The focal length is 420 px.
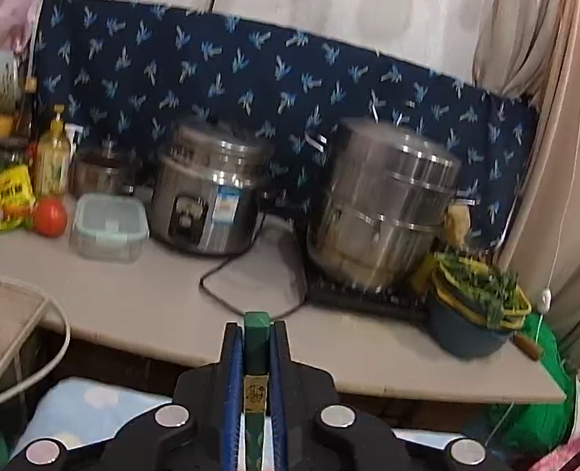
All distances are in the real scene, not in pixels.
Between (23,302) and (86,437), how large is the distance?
0.230m

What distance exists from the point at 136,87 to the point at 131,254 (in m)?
0.496

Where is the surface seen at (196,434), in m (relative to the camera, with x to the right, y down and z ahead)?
(-0.018, 0.041, 0.077)

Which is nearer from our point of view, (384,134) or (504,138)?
(384,134)

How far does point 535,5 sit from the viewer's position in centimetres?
94.3

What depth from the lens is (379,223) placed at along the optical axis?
783mm

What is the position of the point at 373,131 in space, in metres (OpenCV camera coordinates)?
(0.159, -0.196, 0.774)

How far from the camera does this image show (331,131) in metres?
1.090

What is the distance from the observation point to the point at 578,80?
91.5 centimetres

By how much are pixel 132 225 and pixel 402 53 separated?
0.892 metres

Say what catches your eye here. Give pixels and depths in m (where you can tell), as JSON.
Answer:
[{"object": "steel steamer pot", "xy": [385, 219], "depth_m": 0.783}, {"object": "green chopstick", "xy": [254, 438]}, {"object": "rice cooker", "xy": [210, 191], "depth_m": 0.820}, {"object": "counter", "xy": [152, 301], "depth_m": 0.700}]

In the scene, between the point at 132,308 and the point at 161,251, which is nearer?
the point at 132,308

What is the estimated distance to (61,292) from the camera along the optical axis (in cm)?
63.2

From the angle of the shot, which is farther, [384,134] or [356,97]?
[356,97]

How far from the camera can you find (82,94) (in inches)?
39.84

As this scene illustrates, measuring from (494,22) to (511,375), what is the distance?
992 millimetres

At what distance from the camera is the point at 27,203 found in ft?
2.525

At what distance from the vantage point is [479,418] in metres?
0.959
